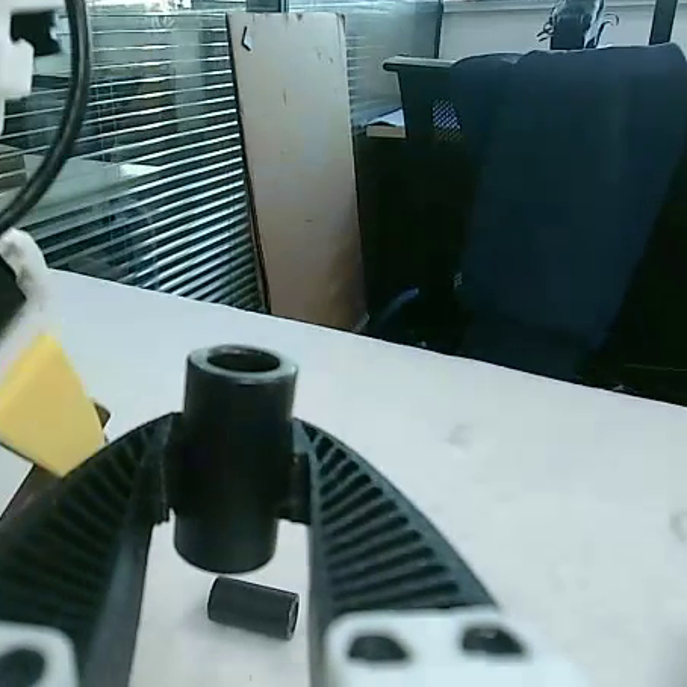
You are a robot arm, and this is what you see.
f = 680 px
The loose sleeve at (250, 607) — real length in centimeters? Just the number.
3.5
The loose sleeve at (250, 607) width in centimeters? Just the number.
1.7
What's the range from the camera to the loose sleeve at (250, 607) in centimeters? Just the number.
26.5
